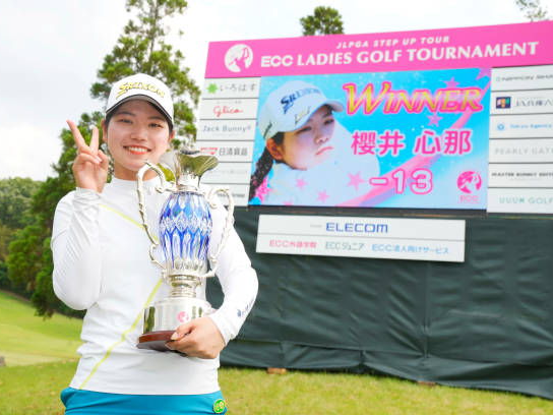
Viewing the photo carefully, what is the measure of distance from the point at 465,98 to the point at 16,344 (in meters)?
17.6

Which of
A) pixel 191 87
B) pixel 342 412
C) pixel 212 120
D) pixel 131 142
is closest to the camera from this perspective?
pixel 131 142

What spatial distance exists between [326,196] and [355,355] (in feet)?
7.39

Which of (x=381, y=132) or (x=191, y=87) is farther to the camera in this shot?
(x=191, y=87)

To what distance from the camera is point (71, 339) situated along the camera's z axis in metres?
23.0

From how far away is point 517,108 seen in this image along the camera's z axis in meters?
7.26

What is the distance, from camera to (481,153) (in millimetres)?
7247

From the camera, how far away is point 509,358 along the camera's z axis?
684 centimetres

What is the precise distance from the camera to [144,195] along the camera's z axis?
1609mm

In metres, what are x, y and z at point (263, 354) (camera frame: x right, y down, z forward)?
(-0.18, 2.11, 7.66)

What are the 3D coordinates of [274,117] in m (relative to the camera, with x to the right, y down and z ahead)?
(-0.02, -1.39, 8.25)

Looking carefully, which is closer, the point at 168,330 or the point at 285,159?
the point at 168,330

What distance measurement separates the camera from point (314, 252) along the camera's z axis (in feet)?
25.0

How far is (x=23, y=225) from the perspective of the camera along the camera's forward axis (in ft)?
133

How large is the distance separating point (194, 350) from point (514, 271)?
670 cm

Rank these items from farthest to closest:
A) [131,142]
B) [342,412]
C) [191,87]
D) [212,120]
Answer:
[191,87] > [212,120] > [342,412] > [131,142]

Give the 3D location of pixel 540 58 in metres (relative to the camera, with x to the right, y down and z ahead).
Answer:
(3.57, -2.02, 7.31)

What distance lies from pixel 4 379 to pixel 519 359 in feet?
24.9

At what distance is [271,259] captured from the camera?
7856mm

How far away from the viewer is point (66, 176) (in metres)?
13.0

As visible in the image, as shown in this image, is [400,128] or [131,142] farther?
[400,128]

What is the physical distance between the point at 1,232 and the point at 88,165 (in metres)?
42.1

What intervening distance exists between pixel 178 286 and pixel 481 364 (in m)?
6.50
